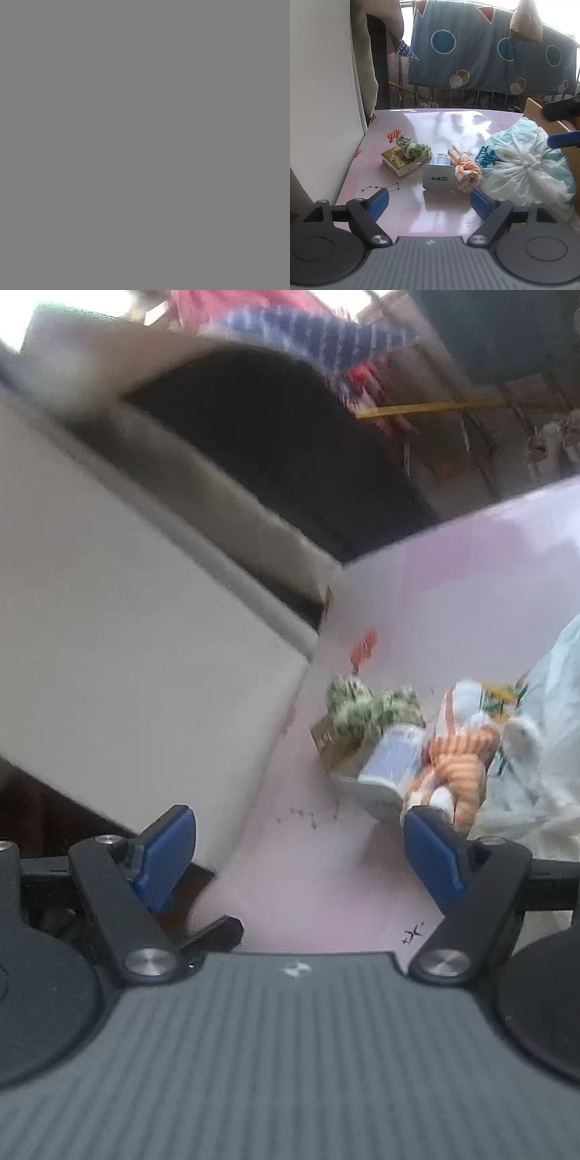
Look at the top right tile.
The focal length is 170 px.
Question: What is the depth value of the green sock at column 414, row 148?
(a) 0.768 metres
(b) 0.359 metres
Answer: b

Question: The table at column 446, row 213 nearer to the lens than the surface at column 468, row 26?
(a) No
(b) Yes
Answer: b

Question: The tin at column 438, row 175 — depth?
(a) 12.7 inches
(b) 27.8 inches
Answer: a

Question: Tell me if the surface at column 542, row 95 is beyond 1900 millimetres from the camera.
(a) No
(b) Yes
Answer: a

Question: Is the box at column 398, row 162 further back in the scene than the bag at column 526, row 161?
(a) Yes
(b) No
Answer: a

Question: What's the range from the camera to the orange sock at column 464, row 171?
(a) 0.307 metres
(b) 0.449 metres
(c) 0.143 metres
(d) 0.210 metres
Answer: a

